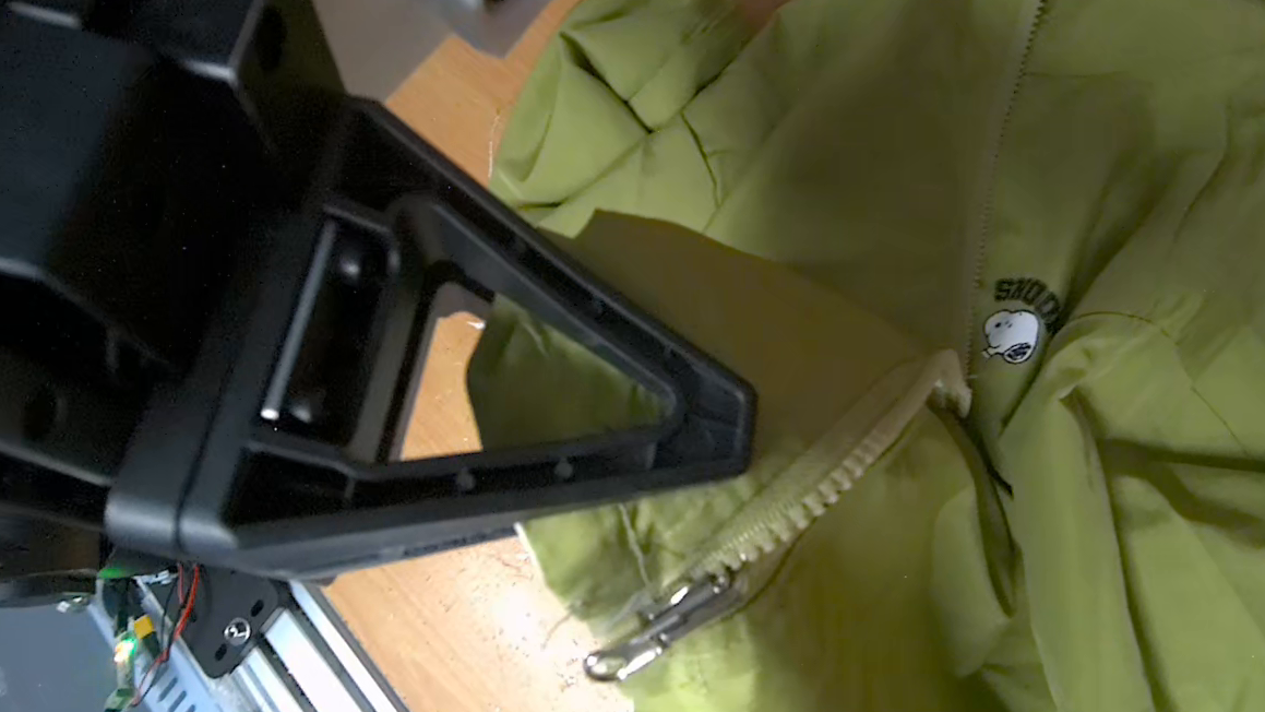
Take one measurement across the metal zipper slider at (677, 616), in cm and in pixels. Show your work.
Actual size ≈ 3.0 cm
Endpoints: (586, 674), (736, 580)
Size in the image = √((736 − 586)² + (674 − 580)²) = 177 px
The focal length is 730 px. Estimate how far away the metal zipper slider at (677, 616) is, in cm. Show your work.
Depth = focal length × actual size / size in the image = 730 × 3.0 / 177 = 12.4 cm
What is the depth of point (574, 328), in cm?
12.0
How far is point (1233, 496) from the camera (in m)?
0.313
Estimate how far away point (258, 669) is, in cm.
46.0
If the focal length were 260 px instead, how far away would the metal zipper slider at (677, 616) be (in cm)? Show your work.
Depth = focal length × actual size / size in the image = 260 × 3.0 / 177 = 4.4 cm
